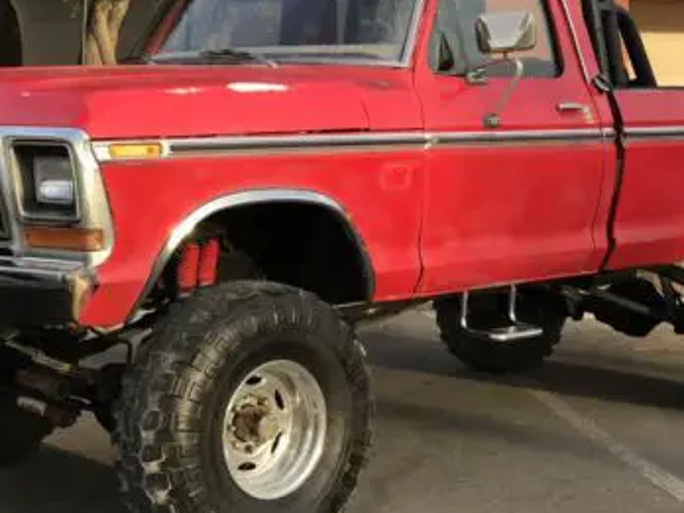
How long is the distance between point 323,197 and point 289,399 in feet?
2.41

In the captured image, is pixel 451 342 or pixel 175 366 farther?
pixel 451 342

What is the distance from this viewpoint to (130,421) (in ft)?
13.3

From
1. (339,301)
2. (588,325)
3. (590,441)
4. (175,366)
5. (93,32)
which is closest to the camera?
(175,366)

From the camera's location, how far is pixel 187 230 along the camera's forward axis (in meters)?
4.07

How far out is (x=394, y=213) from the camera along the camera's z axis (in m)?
4.62

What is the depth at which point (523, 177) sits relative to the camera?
5109 mm

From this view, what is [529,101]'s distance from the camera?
522cm

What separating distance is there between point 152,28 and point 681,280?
9.84 ft

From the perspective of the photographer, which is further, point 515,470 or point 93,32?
point 93,32

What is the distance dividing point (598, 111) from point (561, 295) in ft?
3.95

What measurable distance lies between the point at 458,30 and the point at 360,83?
2.25 feet

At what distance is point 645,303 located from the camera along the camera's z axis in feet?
21.5

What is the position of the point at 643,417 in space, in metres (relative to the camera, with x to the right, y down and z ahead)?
(1.54, 0.82, 6.42)

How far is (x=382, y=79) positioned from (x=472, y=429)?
2.19 m

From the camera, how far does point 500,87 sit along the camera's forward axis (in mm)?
5073

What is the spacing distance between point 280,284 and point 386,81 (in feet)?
2.84

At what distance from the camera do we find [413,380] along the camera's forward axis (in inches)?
289

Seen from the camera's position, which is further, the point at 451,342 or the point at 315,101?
the point at 451,342

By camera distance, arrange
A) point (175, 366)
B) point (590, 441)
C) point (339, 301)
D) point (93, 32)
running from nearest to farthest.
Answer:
point (175, 366)
point (339, 301)
point (590, 441)
point (93, 32)

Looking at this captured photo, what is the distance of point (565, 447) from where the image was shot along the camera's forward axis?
5864 millimetres

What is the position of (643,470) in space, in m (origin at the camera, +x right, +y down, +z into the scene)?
(1.31, 0.92, 5.47)

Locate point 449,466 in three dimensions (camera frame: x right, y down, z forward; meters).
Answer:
(0.47, 0.92, 5.53)
